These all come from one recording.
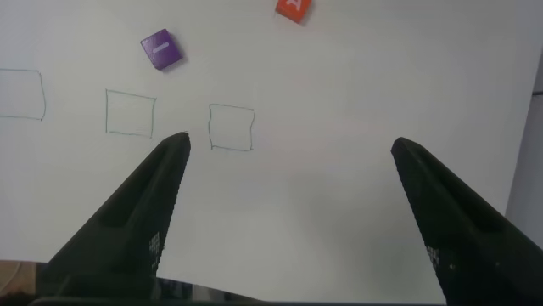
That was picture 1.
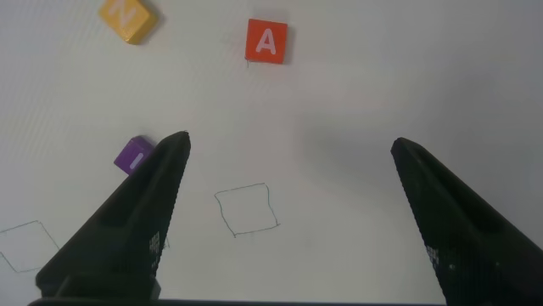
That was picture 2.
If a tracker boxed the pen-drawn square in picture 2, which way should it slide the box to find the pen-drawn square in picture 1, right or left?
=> left
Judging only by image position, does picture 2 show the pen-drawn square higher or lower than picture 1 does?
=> lower
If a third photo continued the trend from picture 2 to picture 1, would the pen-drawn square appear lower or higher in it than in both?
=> higher
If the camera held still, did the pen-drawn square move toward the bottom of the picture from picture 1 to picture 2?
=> yes
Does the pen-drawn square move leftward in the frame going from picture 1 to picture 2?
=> no
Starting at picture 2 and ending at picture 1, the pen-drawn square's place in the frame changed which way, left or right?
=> left
